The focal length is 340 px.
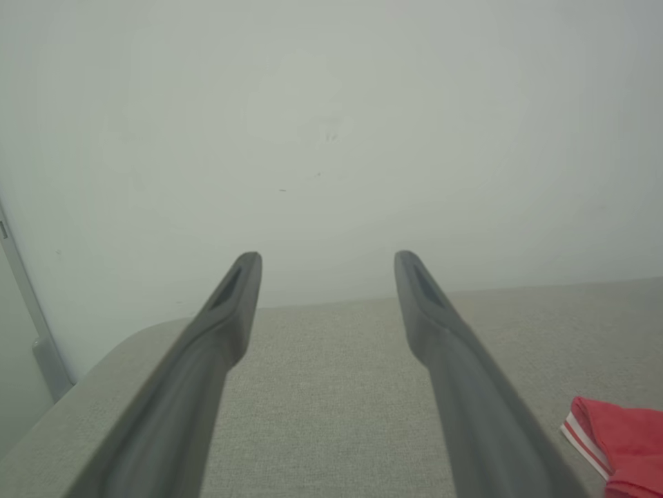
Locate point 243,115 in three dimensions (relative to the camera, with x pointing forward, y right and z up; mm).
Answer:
(624, -163, 247)

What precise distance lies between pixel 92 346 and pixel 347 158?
75.4 centimetres

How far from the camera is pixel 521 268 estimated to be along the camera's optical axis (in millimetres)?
714

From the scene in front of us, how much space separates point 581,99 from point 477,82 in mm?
201

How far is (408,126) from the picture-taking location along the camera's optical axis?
2.030 feet

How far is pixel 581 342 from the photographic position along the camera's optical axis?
1.222 feet

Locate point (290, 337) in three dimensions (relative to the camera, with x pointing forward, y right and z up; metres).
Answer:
(0.457, -0.054, -0.118)

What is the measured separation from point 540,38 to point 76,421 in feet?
2.868

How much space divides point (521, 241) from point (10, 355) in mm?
1111

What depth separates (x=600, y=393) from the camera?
0.301 meters

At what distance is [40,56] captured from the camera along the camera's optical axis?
59.6 cm

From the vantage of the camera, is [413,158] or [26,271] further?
[26,271]

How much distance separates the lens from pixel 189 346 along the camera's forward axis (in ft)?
0.239

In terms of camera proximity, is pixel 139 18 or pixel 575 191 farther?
pixel 575 191

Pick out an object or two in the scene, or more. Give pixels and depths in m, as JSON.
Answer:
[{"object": "pale wall", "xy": [341, 139], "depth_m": 0.632}]

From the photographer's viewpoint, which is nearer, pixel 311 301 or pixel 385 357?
pixel 385 357

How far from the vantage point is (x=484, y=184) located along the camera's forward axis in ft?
2.142

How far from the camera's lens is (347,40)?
1.881 ft
